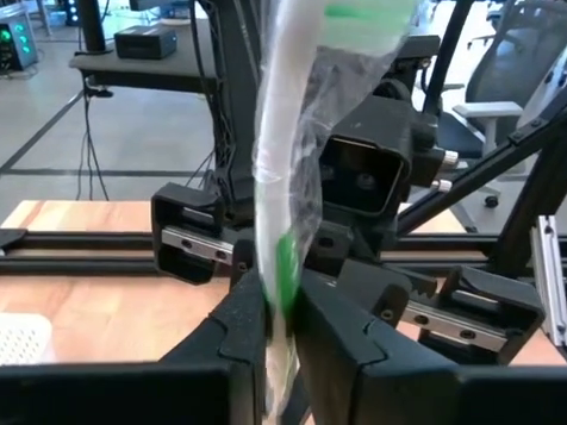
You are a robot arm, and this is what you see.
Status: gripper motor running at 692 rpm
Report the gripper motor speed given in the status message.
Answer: 692 rpm
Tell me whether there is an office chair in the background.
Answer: Yes, there is an office chair at the upper right.
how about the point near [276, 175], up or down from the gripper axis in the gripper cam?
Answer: up
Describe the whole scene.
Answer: Dark gripper fingers hold a long white and green item in clear plastic wrapping, close to the camera. Behind it, black robotic equipment and horizontal rails sit at a light wooden table. Further back are a gray floor, a dark table with a black box on it, and an office chair.
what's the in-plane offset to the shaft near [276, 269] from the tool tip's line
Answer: left 0.1 inches, then up 0.5 inches
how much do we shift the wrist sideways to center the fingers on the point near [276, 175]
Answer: left 0.1 inches
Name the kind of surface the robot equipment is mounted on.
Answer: A light wooden tabletop
